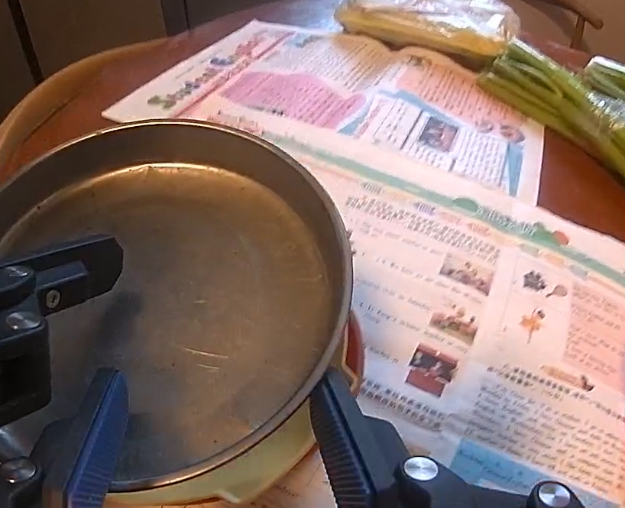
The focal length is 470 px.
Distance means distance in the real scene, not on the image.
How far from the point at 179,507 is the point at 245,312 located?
11.2cm

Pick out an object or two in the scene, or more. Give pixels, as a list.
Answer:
- pale yellow bowl (257,469)

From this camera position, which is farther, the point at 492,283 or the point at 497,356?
the point at 492,283

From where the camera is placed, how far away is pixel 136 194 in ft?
0.557

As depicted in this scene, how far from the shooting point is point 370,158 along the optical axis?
0.358 meters

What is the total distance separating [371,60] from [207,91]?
17.9 cm

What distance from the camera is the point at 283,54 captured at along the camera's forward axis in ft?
1.572

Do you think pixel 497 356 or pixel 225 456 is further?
pixel 497 356

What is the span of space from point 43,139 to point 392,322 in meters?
0.346

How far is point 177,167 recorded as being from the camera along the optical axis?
17.6 cm

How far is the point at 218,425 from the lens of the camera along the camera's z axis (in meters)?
0.120

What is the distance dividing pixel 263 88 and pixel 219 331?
1.104ft

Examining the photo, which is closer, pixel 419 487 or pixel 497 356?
pixel 419 487

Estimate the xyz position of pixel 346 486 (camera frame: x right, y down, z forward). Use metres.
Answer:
(0.008, 0.046, 0.085)

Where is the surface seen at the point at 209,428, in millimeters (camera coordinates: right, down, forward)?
(-27, 48, 119)

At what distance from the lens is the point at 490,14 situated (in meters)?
0.508

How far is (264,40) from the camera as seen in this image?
1.683 feet

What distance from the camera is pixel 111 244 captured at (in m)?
0.134
